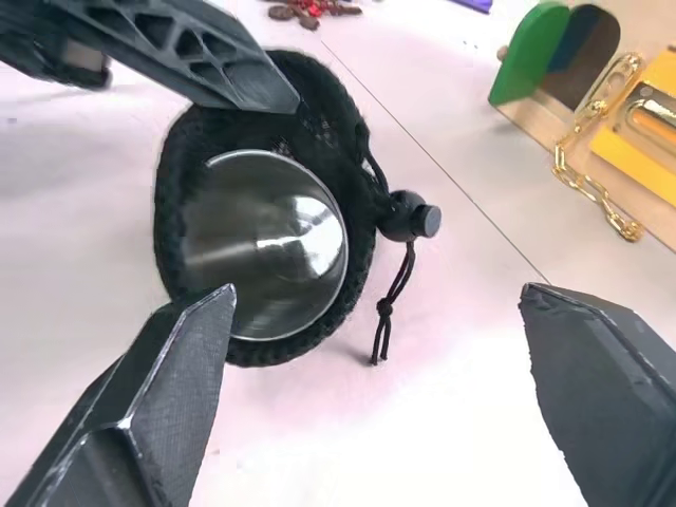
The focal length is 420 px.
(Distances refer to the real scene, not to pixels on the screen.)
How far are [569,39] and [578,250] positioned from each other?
145 mm

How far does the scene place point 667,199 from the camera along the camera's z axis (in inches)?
10.31

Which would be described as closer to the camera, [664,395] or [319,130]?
[664,395]

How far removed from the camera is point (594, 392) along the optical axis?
0.07 meters

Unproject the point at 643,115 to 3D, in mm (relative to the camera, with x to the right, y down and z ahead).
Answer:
(193, -85, 253)

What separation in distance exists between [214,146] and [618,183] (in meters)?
0.28

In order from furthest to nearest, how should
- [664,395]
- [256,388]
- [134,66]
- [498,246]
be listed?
[498,246], [256,388], [134,66], [664,395]

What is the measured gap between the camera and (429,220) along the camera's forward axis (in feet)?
0.43

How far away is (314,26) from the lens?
375mm

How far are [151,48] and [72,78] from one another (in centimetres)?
4.5

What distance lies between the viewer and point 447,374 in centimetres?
19.2

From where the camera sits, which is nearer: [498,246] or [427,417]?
[427,417]

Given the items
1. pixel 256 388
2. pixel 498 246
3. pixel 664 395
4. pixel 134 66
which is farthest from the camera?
pixel 498 246

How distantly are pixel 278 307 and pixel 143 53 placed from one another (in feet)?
0.28

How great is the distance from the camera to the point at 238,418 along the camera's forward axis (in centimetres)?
16.1

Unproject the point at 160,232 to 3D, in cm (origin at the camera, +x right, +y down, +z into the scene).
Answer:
(-5.2, -0.6, 12.5)

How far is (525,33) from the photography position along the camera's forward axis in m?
0.27

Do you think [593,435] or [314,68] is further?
[314,68]

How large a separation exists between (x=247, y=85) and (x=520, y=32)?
0.23m

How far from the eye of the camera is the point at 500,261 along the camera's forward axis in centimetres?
24.5

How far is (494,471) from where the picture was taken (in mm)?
167

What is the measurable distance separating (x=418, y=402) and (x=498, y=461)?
3.9 cm

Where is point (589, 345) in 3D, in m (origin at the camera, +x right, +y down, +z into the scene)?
(0.045, 0.016, 0.072)
